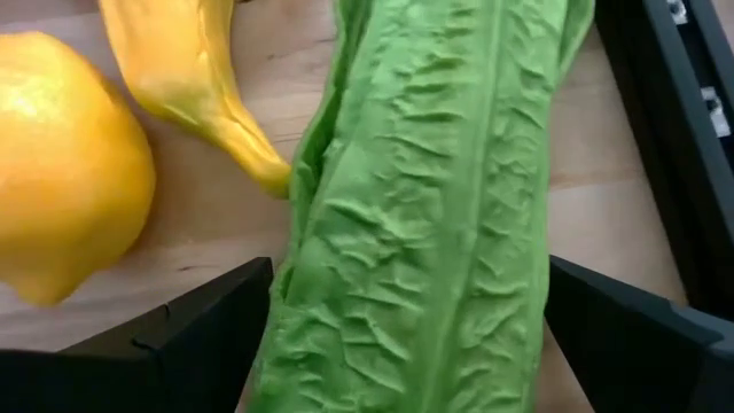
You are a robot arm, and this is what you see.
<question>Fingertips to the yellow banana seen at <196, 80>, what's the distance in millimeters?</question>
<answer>approximately 79 millimeters</answer>
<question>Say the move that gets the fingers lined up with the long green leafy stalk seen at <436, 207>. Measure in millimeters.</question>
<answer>right by 1 millimeter / up by 30 millimeters</answer>
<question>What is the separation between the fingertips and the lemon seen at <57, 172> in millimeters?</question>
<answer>approximately 88 millimeters</answer>
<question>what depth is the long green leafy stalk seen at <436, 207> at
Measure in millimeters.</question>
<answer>approximately 72 millimeters</answer>
